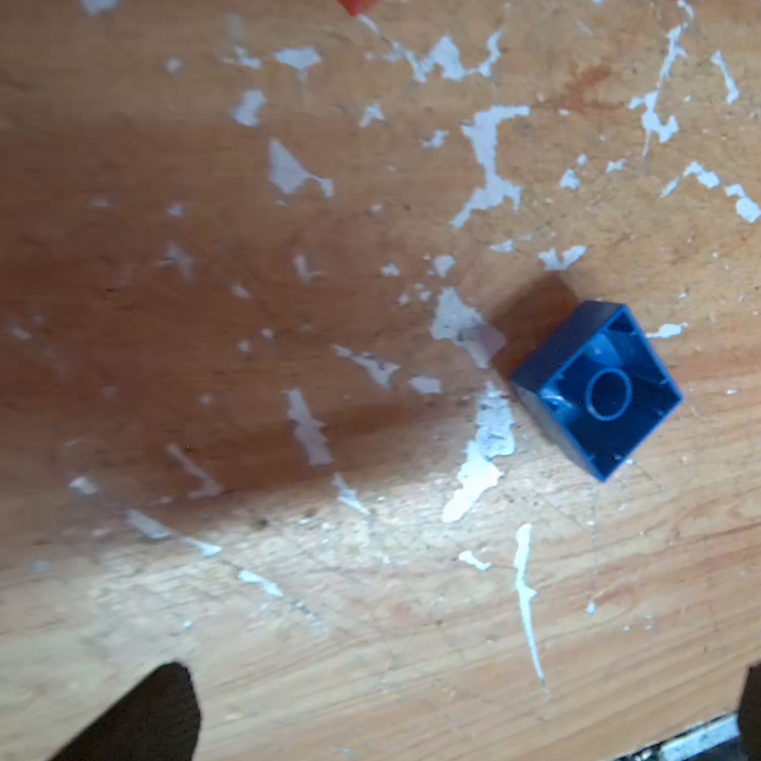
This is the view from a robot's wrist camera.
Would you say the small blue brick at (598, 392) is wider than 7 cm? no
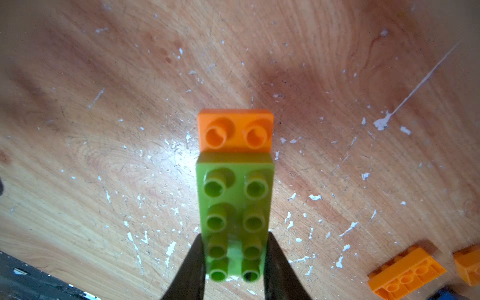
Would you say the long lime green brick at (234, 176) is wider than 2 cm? yes
